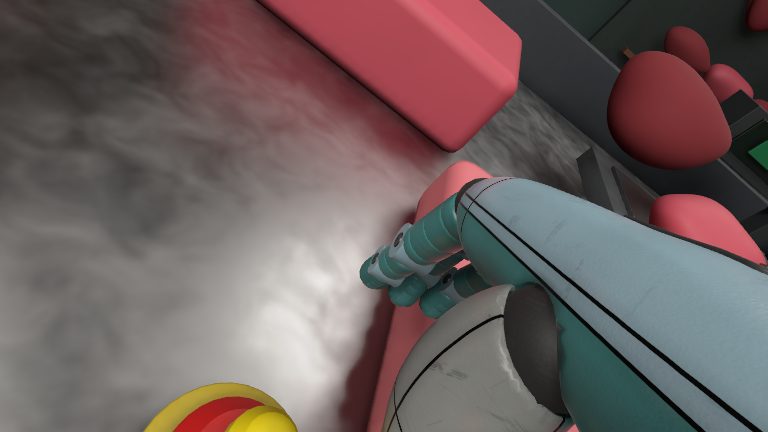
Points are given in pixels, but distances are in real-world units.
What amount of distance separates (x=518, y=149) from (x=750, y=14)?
2.429 m

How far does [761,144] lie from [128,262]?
1.134 m

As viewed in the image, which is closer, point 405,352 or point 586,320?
point 586,320

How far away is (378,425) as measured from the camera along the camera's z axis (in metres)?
0.300

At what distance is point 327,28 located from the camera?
1.983ft

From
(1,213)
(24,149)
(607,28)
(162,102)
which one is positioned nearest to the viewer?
(1,213)

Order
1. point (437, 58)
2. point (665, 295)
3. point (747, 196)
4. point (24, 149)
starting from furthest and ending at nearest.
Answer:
1. point (747, 196)
2. point (437, 58)
3. point (24, 149)
4. point (665, 295)

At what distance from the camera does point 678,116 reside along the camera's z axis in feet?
2.455

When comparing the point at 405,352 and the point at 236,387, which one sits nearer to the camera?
the point at 236,387

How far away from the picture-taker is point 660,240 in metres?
0.078

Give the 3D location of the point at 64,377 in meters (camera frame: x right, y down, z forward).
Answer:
(-0.189, 0.096, 0.246)

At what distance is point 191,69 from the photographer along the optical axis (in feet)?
1.518

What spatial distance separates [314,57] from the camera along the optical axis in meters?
0.630

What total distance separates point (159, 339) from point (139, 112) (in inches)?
8.73

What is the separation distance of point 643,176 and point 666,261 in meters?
1.468

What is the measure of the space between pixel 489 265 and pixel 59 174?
0.344 metres

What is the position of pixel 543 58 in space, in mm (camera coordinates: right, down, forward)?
(446, -440, 1160)

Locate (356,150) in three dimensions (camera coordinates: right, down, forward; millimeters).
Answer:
(-36, -86, 548)

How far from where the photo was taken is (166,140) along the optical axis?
1.271 ft

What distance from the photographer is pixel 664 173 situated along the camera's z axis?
129.2cm

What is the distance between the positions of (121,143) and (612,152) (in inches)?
52.06

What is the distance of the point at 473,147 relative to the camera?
0.760 metres

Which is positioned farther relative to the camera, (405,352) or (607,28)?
(607,28)
